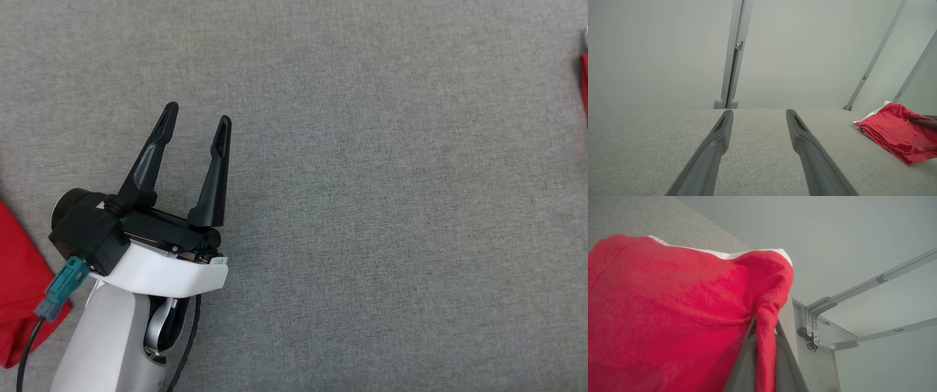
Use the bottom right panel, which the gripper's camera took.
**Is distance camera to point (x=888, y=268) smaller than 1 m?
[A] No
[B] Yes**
[B] Yes

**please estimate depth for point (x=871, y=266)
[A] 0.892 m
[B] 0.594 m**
[B] 0.594 m

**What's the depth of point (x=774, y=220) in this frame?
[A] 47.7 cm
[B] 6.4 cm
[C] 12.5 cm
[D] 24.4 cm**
[A] 47.7 cm

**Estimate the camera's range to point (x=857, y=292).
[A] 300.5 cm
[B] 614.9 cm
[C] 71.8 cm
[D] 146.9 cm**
[C] 71.8 cm

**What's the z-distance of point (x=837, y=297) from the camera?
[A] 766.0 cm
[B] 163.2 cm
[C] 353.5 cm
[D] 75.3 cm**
[D] 75.3 cm

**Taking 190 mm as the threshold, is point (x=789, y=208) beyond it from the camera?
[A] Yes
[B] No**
[A] Yes

